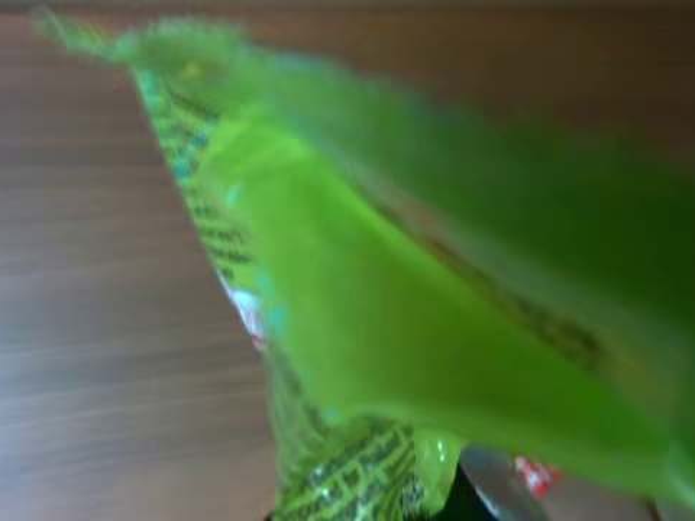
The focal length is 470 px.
Query: Please tell me whether the point at (629, 80) or the point at (521, 450) is farther from the camera.
Result: In this photo, of the point at (629, 80) and the point at (521, 450), the more distant one is the point at (629, 80).
Query: From where this photo was taken, how far away is the point at (191, 146)?
Result: Seen from the camera, the point at (191, 146) lies at a depth of 31.4 cm.
Query: Depth estimate for the point at (493, 290), please.
Result: Measured from the camera, the point at (493, 290) is 32.5 cm away.
Query: Okay, the point at (630, 55) versus the point at (213, 44): which one's closer to the camera?
Result: Comparing how far the point at (630, 55) and the point at (213, 44) are from the camera, the nearer is the point at (213, 44).
Query: Measure the point at (213, 44) to the point at (629, 80), straight line.
Result: The 3D distance between the point at (213, 44) and the point at (629, 80) comes to 33.2 cm.
Query: the depth at the point at (503, 165)?
Result: Measured from the camera, the point at (503, 165) is 34.4 cm away.
Query: Please estimate how far the point at (630, 55) lies from the point at (493, 290).
Result: The segment joining the point at (630, 55) and the point at (493, 290) has a length of 24.8 cm.
